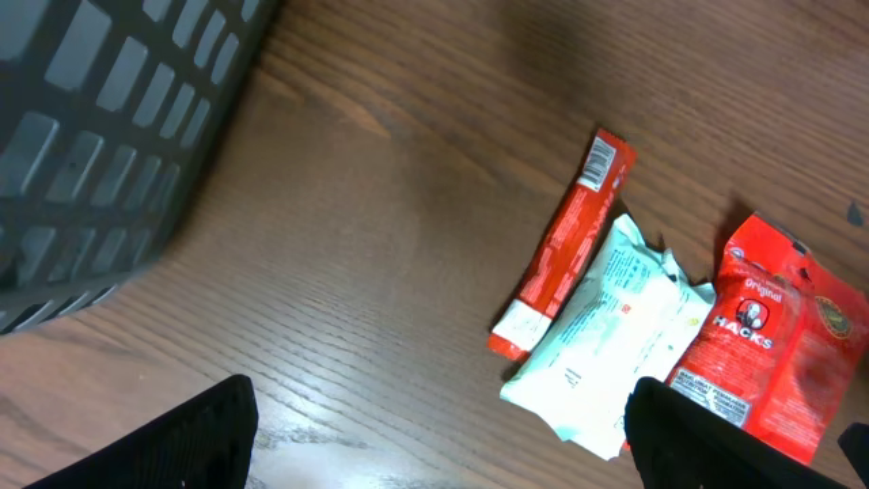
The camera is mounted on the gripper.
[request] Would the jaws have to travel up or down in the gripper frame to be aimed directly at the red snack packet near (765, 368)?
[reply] down
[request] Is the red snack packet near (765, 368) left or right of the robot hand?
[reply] right
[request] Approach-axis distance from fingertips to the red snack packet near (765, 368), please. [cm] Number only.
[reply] 12.8
